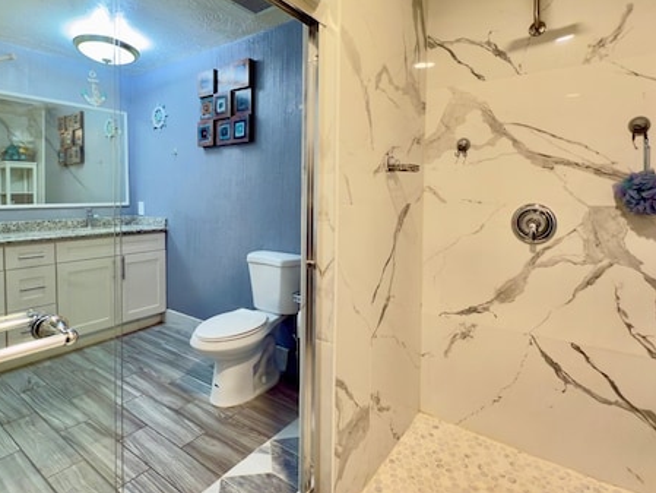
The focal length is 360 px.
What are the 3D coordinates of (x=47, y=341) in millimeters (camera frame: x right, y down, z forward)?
(-704, 231, 879)

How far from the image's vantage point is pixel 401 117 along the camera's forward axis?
1.58 meters

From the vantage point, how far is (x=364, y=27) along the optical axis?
1.26 meters

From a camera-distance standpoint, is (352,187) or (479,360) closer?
(352,187)

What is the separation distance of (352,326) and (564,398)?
1029 millimetres

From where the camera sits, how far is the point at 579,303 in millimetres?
1620

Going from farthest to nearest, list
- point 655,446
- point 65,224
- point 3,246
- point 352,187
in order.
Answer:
1. point 65,224
2. point 3,246
3. point 655,446
4. point 352,187

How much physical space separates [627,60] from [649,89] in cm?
14

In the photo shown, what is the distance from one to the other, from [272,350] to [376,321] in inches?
37.3

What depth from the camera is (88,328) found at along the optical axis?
2107mm

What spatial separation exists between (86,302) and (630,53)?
3002mm

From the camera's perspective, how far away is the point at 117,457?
1.19 meters

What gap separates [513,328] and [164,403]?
185 cm

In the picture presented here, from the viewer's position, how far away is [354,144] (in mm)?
1291

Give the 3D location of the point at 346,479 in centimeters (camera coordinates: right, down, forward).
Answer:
(6, 85, 145)

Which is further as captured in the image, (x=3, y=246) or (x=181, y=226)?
(x=181, y=226)

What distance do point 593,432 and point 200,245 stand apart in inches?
99.2

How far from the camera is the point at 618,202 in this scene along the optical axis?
1.50 metres

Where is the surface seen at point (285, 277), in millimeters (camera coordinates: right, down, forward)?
(-268, 169, 2200)

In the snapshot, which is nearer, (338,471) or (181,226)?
(338,471)

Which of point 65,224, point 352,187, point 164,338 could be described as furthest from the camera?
point 164,338

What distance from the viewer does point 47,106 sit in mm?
2064

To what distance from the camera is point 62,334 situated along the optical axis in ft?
3.12
